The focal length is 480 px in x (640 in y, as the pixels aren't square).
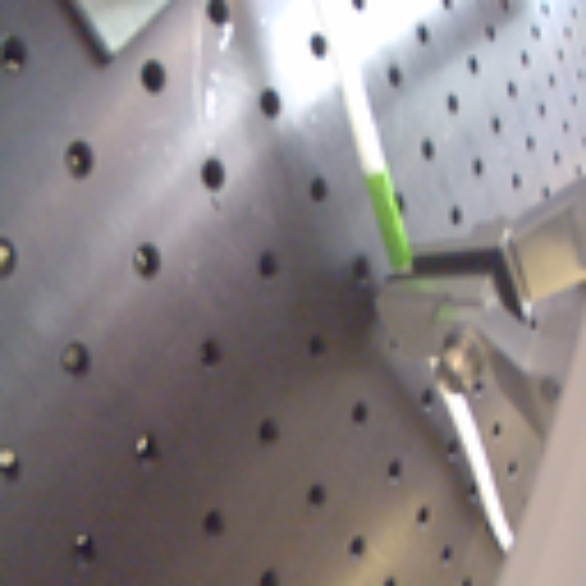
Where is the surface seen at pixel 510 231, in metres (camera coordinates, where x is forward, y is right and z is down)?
(0.114, 0.054, -0.012)

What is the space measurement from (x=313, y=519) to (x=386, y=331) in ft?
0.175

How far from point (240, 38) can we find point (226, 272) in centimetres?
5.0

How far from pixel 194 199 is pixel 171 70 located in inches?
1.02

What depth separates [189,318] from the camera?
121 mm

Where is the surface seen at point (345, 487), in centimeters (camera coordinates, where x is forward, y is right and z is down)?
(15.3, 1.6, 4.7)

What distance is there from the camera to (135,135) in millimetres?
111

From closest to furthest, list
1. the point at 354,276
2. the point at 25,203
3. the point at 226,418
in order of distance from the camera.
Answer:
the point at 25,203, the point at 226,418, the point at 354,276

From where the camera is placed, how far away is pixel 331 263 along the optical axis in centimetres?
14.8

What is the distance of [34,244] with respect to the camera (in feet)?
0.318

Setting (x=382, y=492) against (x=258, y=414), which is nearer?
(x=258, y=414)

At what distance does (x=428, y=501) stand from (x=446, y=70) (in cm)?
13.1

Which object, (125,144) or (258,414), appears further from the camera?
(258,414)

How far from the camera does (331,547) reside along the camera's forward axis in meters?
0.150

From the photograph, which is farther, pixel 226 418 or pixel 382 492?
pixel 382 492

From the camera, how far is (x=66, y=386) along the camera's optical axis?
102 millimetres

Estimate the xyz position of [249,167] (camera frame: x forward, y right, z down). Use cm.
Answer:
(13.0, -1.3, -2.7)

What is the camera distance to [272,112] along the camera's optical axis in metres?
0.140

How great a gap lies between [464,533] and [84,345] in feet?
0.557

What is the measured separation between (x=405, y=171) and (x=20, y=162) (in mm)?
125

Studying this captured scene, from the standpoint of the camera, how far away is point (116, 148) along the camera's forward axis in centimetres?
10.8

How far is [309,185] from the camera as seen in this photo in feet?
0.467

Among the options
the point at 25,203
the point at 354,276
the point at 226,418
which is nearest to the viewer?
the point at 25,203
